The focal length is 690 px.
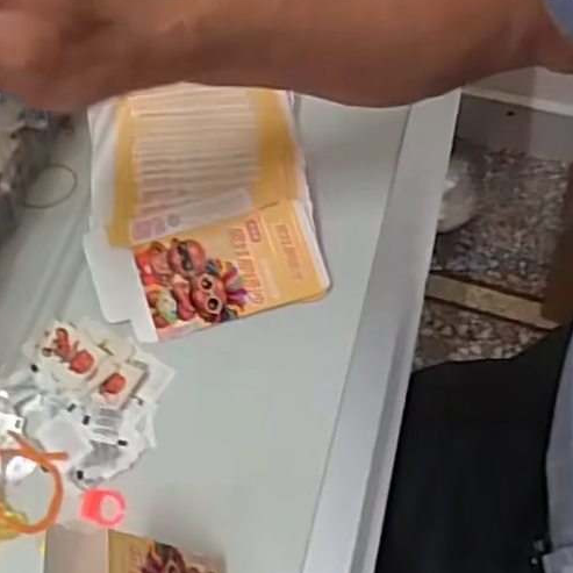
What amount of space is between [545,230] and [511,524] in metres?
1.01

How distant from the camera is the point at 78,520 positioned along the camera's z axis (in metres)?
0.39

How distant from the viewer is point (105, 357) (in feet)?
1.43

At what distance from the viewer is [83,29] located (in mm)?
254

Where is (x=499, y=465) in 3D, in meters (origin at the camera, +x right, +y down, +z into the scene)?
(0.147, 0.129, 0.552)

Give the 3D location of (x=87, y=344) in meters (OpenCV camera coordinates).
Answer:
(-0.133, 0.037, 0.439)

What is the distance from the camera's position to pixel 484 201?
1.47 m

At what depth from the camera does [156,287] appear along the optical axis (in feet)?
1.47

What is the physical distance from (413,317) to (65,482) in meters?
0.29

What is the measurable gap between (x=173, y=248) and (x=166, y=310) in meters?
0.04

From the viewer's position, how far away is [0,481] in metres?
0.39

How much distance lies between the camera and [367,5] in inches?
13.30

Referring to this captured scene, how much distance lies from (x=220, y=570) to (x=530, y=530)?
0.25 meters

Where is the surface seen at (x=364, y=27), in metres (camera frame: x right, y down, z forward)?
(0.034, -0.126, 0.340)

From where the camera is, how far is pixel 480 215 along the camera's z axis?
1442 mm

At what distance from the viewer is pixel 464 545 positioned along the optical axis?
50.5 centimetres
